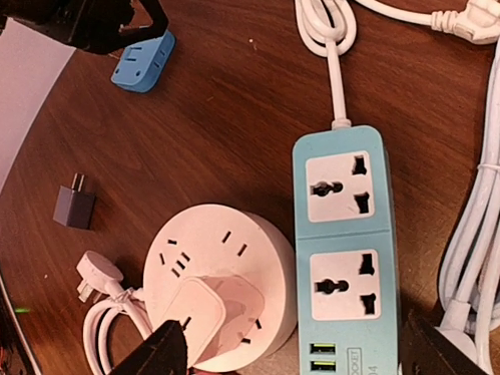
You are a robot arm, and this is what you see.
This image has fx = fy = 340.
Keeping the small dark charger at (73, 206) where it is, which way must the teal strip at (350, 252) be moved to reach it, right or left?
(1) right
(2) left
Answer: 2
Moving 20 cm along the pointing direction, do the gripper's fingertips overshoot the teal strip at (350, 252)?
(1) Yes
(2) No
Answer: 1
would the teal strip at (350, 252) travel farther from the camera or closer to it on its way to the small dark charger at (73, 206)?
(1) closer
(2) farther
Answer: 2
